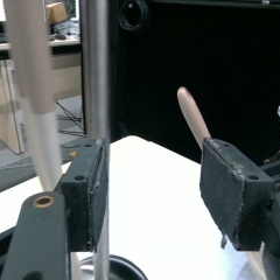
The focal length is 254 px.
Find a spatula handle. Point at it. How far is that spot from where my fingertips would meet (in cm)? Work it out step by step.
Where the fingertips would meet: pixel (155, 156), depth ~ 11.4 cm
Spatula handle: pixel (33, 87), depth ~ 14.0 cm
Forward = object depth - fingertip depth = 14.0 - 11.4 = 2.6 cm
Right of the fingertips ~ -6.6 cm
Down from the fingertips ~ -3.7 cm
Straight-line distance = sqrt(forward**2 + right**2 + down**2) = sqrt(2.6**2 + (-6.6)**2 + (-3.7)**2) = 8.0 cm
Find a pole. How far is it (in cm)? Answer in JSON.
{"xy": [96, 70], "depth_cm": 17.1}
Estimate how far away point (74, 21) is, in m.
2.04
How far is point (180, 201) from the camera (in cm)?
49.4
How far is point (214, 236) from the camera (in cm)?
42.3
